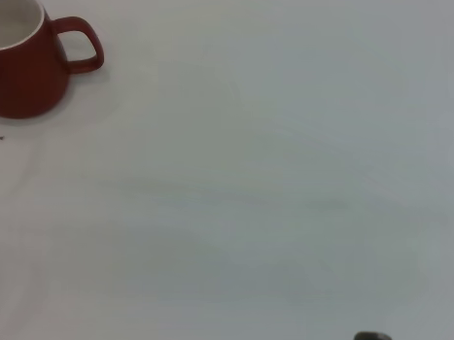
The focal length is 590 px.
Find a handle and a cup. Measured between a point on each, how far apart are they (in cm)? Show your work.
Handle: at (65, 24), depth ≈ 53.4 cm
Cup: at (22, 70), depth ≈ 50.5 cm
Gap in the image plane ≈ 5.4 cm
Depth gap = 53.4 - 50.5 = 2.9 cm
Total distance = √(gap in the image plane² + depth gap²) = √(5.4² + 2.9²) = 6.1 cm
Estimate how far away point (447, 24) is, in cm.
66.1
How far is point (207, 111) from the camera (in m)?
0.580
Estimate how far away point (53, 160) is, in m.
0.540
